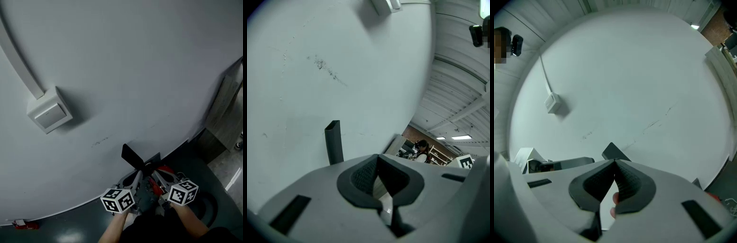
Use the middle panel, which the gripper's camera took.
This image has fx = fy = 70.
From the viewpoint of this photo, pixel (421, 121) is 3638mm away.
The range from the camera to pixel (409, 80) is 447mm.
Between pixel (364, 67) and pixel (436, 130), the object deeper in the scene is pixel (436, 130).
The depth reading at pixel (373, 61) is 187mm.
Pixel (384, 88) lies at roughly 299mm from the camera.
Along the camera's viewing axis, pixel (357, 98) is 231mm out.
